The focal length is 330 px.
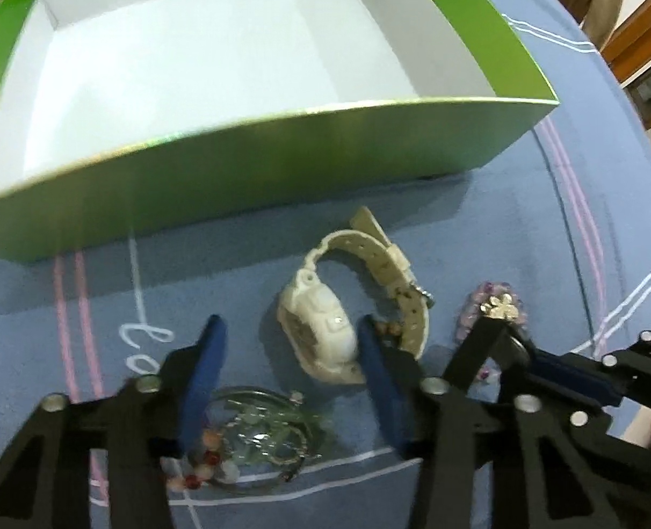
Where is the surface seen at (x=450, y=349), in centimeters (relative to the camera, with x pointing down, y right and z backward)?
(5.4, 8.0, -19.4)

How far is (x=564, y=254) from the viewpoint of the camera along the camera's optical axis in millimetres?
231

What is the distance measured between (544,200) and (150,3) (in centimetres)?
37.8

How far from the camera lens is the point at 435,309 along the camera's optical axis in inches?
7.69

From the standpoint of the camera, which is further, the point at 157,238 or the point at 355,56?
the point at 355,56

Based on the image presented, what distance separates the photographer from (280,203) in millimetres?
182

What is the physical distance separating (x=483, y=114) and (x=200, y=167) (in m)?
0.14

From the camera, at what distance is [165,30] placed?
0.18 meters

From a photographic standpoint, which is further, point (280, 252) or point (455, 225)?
point (455, 225)

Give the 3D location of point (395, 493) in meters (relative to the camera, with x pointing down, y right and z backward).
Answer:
(0.147, 0.049, -0.172)

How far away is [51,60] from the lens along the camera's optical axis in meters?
0.16

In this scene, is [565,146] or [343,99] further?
[565,146]

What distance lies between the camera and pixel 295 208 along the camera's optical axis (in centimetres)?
18.5

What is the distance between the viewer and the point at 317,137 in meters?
0.13

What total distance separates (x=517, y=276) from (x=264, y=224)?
18.2 centimetres

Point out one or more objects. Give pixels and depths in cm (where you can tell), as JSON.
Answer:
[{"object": "mixed bead bracelet", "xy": [257, 440]}, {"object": "open green box", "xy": [234, 176], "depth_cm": 13.9}, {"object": "white watch", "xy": [320, 326], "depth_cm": 11.7}]

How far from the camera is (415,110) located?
12.5 cm

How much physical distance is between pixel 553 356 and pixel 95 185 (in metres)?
0.22
